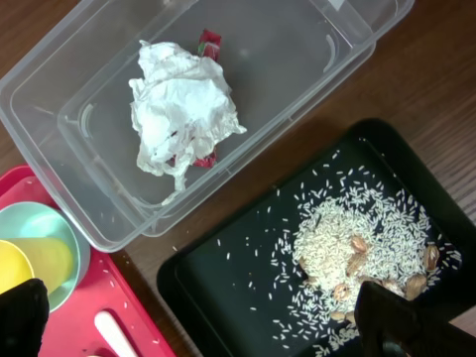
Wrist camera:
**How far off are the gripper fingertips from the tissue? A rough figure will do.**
It measures 0.24 meters.

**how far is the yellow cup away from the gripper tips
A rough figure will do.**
Estimated at 0.30 meters.

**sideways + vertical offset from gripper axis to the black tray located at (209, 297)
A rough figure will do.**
The offset is 0.01 meters to the right and 0.19 meters down.

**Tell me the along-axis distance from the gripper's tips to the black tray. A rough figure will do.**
Roughly 0.19 meters ahead of the tips.

